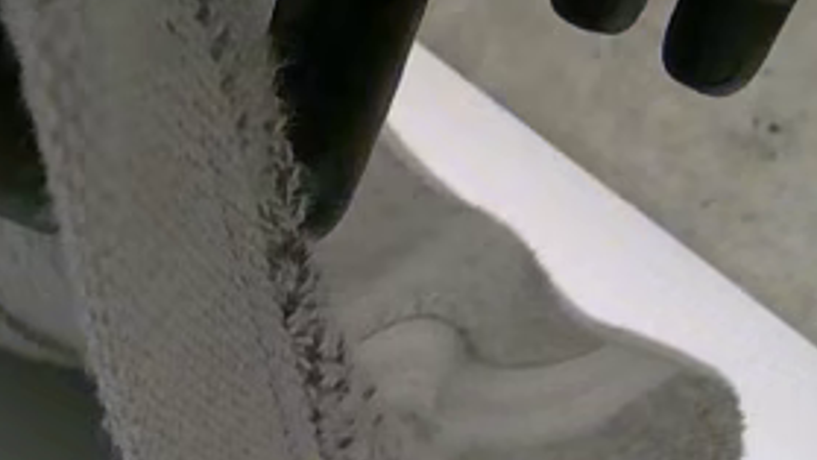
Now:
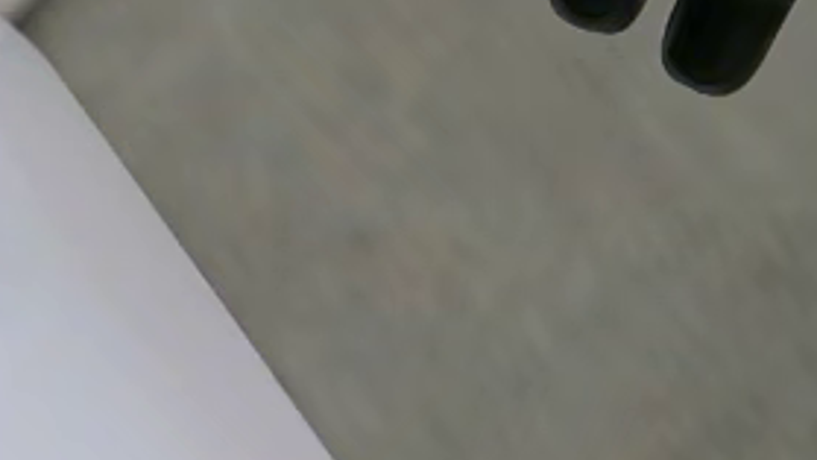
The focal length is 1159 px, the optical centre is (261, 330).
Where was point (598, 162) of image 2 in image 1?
out of view
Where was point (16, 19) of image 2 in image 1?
out of view
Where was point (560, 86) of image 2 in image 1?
out of view
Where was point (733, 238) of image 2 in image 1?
out of view
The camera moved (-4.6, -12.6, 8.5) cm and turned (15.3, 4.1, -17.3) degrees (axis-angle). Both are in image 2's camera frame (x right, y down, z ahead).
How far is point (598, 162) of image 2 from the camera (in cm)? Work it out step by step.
Match in image 1: out of view, so can't triangulate
Depth ≈ 66.1 cm
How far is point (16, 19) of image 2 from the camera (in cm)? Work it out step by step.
Match in image 1: out of view, so can't triangulate
Depth ≈ 91.1 cm
